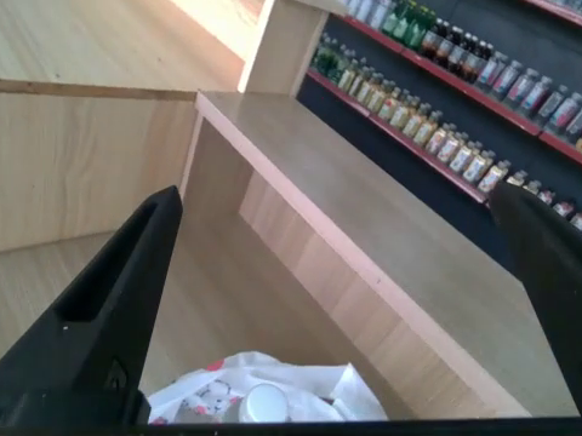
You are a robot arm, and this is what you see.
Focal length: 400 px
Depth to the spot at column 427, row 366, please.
19.8 in
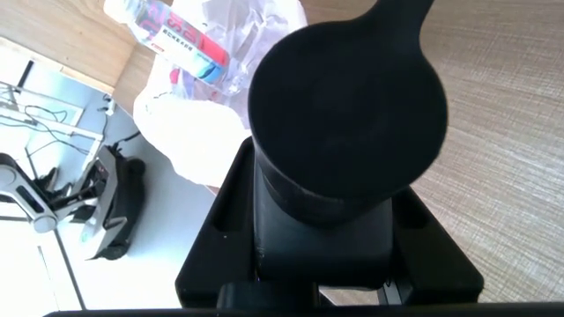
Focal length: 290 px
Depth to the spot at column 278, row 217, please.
2.9 in
